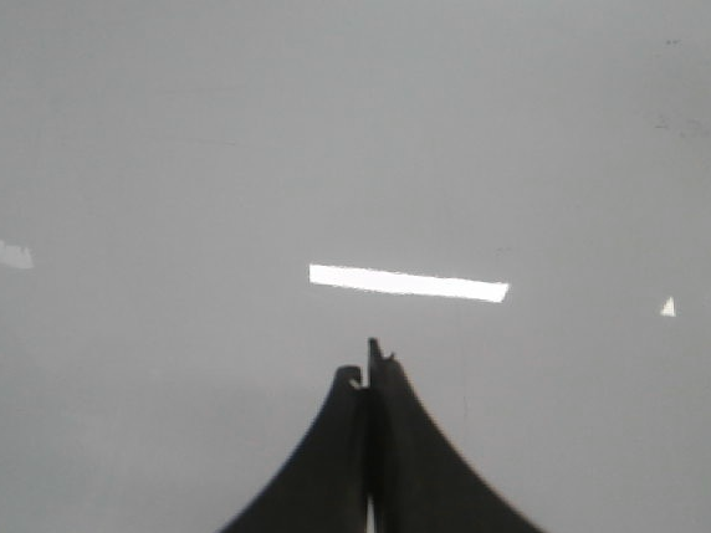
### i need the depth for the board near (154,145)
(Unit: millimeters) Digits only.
383

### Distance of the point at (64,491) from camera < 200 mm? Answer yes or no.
no

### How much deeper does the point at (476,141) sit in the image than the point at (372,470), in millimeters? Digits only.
292

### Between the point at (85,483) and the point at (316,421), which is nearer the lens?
point at (316,421)

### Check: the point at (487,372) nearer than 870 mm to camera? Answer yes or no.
yes

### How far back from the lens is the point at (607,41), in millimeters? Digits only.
391

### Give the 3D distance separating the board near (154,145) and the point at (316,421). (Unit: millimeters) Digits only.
330

